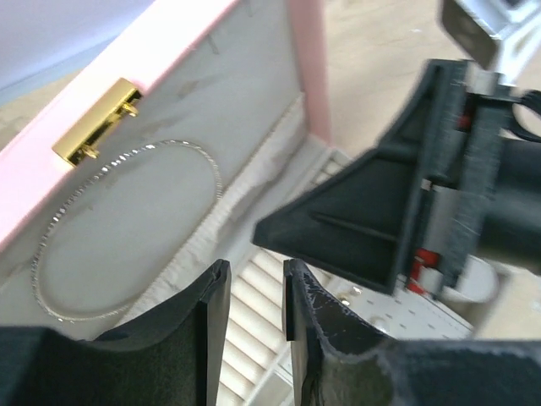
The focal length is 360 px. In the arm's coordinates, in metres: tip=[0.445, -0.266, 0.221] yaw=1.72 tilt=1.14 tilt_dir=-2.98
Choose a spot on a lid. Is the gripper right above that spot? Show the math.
Lid: pixel (72, 228)
Where the gripper would land: (272, 292)
Offset right in the image ≈ -0.080 m
Offset up in the image ≈ 0.016 m
Image right, in the arm's axes = (cos(yaw), sin(yaw)) = (cos(1.72), sin(1.72)) = (-0.149, 0.989)
Image up, in the arm's axes = (-sin(yaw), cos(yaw)) = (-0.989, -0.149)
Move = offset right × image right + offset up × image up = -0.080 × (-0.149, 0.989) + 0.016 × (-0.989, -0.149) = (-0.004, -0.082) m
Goal = tip + move = (0.445, -0.266) + (-0.004, -0.082) = (0.441, -0.348) m
Distance to move = √((-0.004)² + (-0.082)²) = 0.082 m
Lined up (within 0.02 m)? 0.082 ≥ 0.02, so no
